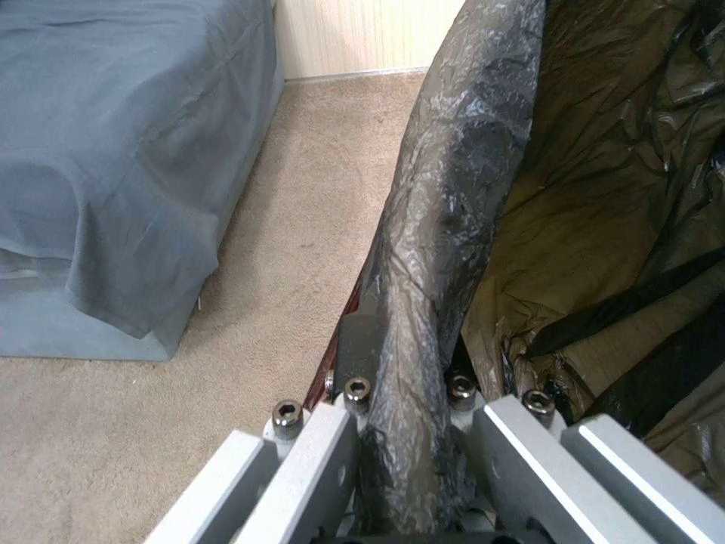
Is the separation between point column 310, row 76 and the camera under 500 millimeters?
Nope
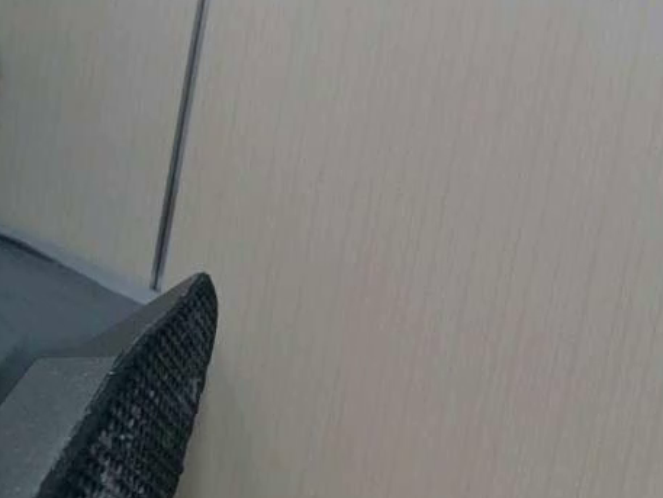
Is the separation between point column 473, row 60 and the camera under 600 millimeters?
Nope
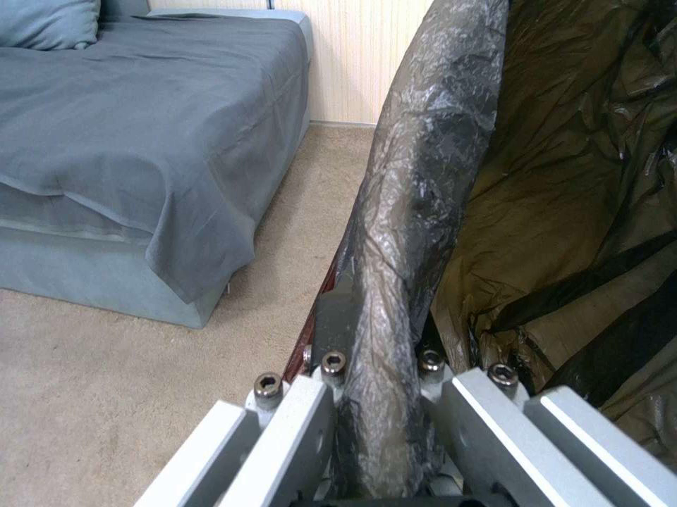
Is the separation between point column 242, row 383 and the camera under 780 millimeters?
Yep
